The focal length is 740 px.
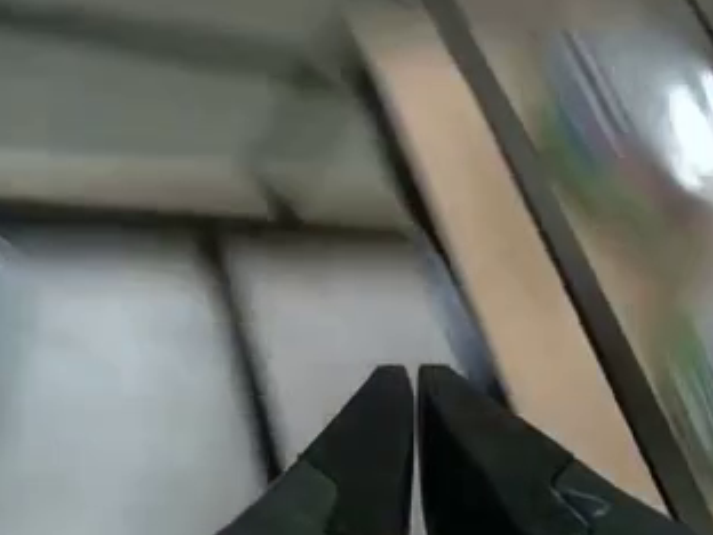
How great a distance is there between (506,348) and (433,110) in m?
0.08

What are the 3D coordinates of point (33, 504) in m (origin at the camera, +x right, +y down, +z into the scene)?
(-0.112, 0.082, 0.253)

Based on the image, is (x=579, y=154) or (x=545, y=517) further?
(x=579, y=154)

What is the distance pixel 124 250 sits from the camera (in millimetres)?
321

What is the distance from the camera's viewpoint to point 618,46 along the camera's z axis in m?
0.24

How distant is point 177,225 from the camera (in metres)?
0.34

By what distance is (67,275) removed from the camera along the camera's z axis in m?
0.30

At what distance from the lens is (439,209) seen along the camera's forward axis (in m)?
0.20

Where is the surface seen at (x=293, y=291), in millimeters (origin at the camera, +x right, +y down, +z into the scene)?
(-30, 11, 352)

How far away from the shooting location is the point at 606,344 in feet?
0.64

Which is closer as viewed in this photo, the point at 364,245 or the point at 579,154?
the point at 579,154

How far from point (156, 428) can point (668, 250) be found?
0.20 m

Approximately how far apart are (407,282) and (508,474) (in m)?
0.32

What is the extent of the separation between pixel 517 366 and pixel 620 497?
0.11 m

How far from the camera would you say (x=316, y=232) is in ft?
1.23

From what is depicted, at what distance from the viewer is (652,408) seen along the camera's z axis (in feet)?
0.62

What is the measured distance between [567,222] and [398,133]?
55mm

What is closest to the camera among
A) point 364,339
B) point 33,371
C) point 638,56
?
point 638,56

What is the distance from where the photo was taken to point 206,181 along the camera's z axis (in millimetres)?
348

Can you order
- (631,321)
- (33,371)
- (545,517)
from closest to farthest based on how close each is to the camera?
(545,517) < (631,321) < (33,371)

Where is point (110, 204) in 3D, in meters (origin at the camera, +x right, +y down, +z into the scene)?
(-0.107, -0.027, 0.320)

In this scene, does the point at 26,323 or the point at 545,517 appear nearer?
the point at 545,517

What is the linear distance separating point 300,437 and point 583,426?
0.16m
